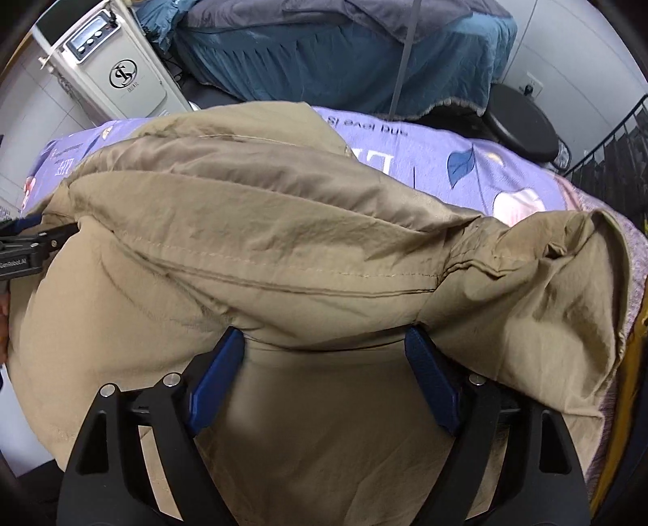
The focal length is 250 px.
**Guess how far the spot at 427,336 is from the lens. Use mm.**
Roughly 94 mm.

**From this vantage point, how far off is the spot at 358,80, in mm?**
510 mm or so.

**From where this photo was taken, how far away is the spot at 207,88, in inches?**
Maybe 47.1 in.

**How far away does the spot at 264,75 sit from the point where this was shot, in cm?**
75.2 cm.

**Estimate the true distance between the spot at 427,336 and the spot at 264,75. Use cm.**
Just about 103.9 cm.

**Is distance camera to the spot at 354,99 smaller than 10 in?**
no

